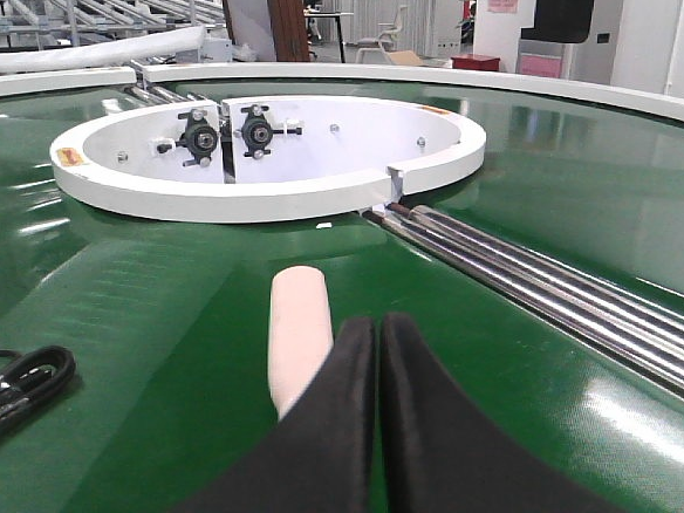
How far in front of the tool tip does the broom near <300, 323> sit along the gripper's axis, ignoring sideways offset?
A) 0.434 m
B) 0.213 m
B)
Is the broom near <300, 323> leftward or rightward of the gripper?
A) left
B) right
A)
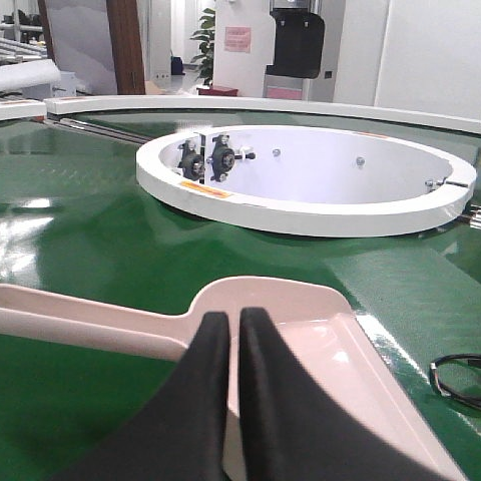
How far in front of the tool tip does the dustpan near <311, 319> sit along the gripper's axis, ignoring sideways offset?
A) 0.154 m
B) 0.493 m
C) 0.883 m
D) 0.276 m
D)
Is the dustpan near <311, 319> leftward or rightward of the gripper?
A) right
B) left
A)
